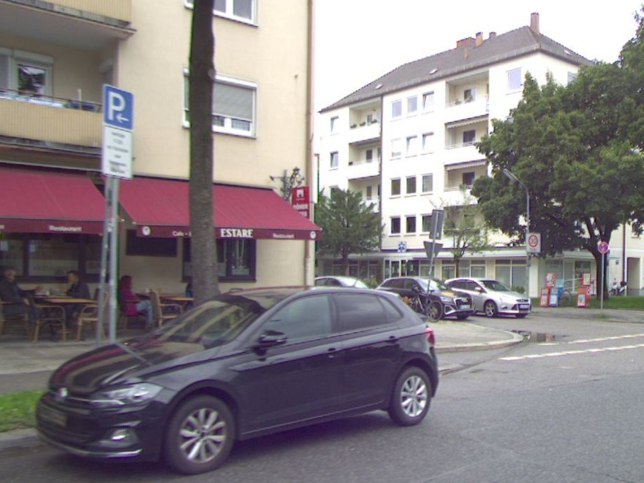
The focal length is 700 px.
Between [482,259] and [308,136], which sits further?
[482,259]

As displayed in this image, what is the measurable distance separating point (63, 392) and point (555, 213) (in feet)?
120

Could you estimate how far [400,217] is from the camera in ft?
177

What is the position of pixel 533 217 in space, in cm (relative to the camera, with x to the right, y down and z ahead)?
(1156, -128, 3733)

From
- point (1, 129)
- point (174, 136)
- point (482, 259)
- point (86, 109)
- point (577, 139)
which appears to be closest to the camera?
point (1, 129)

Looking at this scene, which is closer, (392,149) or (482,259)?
(482,259)

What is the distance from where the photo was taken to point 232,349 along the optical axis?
586 cm

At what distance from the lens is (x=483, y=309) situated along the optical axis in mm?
25861

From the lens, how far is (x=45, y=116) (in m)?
15.0

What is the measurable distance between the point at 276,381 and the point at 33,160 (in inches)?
431

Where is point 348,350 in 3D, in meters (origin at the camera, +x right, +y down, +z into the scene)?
(0.26, 1.00, 6.62)

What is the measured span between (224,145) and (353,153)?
140 feet

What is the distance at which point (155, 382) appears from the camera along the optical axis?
5.45 meters

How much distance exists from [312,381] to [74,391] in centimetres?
196

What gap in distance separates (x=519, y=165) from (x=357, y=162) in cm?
3000

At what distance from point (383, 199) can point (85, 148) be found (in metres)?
40.1

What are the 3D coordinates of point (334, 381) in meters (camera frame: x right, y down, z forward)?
(0.12, 1.26, 6.52)

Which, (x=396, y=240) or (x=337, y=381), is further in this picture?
(x=396, y=240)

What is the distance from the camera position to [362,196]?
52.0m

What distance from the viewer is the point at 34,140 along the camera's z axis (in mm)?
15208

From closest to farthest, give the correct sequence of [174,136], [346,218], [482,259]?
[174,136] < [482,259] < [346,218]

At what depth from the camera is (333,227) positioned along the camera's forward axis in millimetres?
50216

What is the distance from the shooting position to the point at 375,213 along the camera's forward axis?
52447 millimetres
